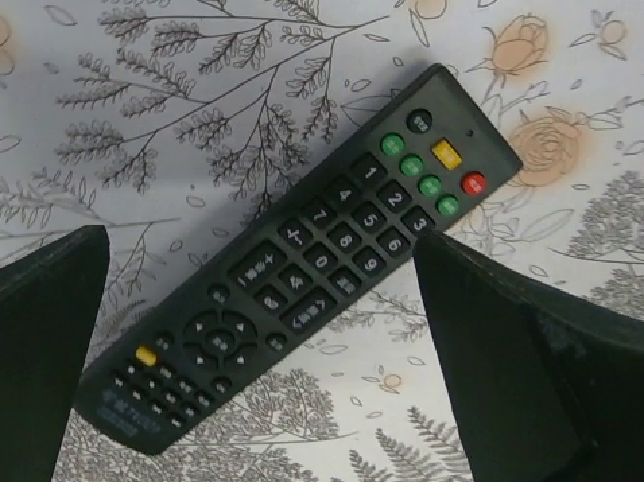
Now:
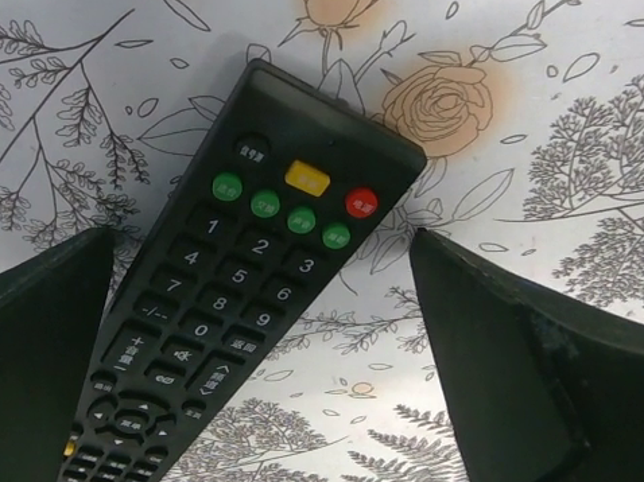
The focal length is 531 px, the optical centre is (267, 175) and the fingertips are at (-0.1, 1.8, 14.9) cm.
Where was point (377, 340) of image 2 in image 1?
[425, 333]
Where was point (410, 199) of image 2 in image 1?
[499, 213]
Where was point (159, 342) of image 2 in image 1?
[282, 266]
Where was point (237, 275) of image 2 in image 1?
[369, 218]
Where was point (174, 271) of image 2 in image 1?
[324, 203]
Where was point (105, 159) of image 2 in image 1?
[309, 114]
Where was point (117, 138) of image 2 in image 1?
[327, 101]
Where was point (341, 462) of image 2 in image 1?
[339, 461]
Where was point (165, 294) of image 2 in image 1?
[306, 223]
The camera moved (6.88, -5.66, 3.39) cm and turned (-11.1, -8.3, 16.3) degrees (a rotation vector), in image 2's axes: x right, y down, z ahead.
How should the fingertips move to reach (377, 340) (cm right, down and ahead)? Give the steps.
Same point in image 1: (425, 333)
Lens distortion: small
Without the rotation = (425, 333) rotated by (11.1, 8.3, -16.3) degrees = (531, 171)
Parallax in y = 171 - 340 = -169 px
Pixels from centre = 171 - 175 = -4 px
Depth = (focal length * move down - pixels from centre * move ahead) / parallax = (531 * (-5.66) - (-4) * 3.39) / (-169) = (-3005.46 - (-13.56)) / (-169) = -2991.9 / (-169) = 17.7 cm
Right of the camera = (x - centre x) * depth / focal length = (377 - 267) * 17.7 / 531 = 3.7 cm
Down from the camera = (y - centre y) * depth / focal length = (340 - 175) * 17.7 / 531 = 5.5 cm
Offset = (right, down, depth) - fingertips = (3.7, 5.5, 17.7) - (-0.1, 1.8, 14.9) = (3.8, 3.7, 2.8) cm
Is that point where the fingertips would close? no
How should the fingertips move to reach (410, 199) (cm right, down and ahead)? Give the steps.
Same point in image 1: (499, 213)
Lens distortion: small
Without the rotation = (499, 213) rotated by (11.1, 8.3, -16.3) degrees = (588, 25)
Parallax in x = 588 - 410 = 178 px
Pixels from centre = 588 - 267 = 321 px
Depth = (focal length * move right - pixels from centre * move ahead) / parallax = (531 * 6.88 - 321 * 3.39) / 178 = (3653.28 - 1088.19) / 178 = 2565.09 / 178 = 14.4 cm
Right of the camera = (x - centre x) * depth / focal length = (410 - 267) * 14.4 / 531 = 3.9 cm
Down from the camera = (y - centre y) * depth / focal length = (199 - 175) * 14.4 / 531 = 0.7 cm
Offset = (right, down, depth) - fingertips = (3.9, 0.7, 14.4) - (-0.1, 1.8, 14.9) = (4.0, -1.1, -0.5) cm
Is that point where the fingertips would close? maybe
